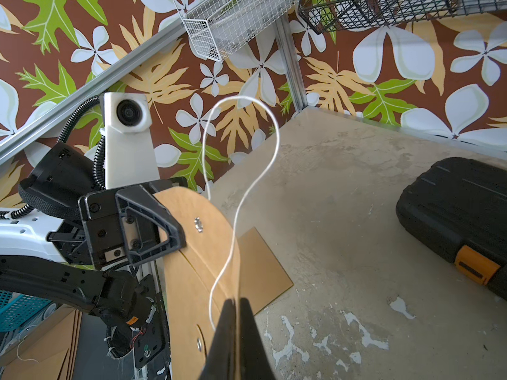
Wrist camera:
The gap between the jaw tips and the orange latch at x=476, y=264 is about 377 millimeters.
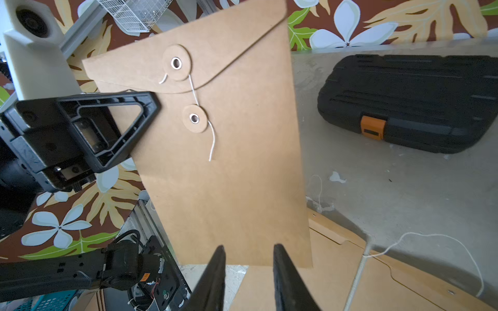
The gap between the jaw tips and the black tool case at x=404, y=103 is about 351 millimeters.
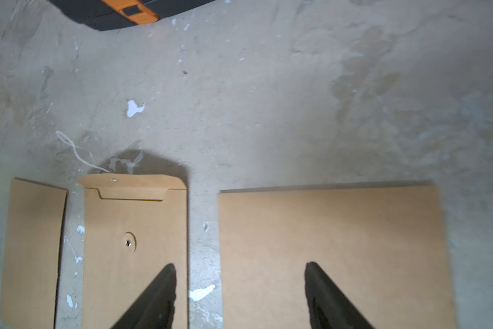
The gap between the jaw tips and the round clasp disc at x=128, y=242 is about 214 millimeters.
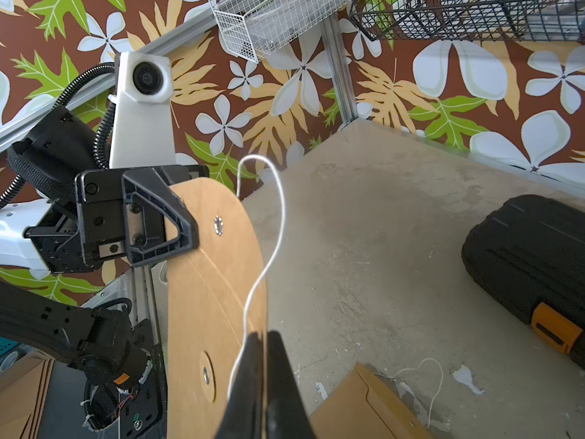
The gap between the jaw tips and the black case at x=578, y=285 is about 414 millimeters.
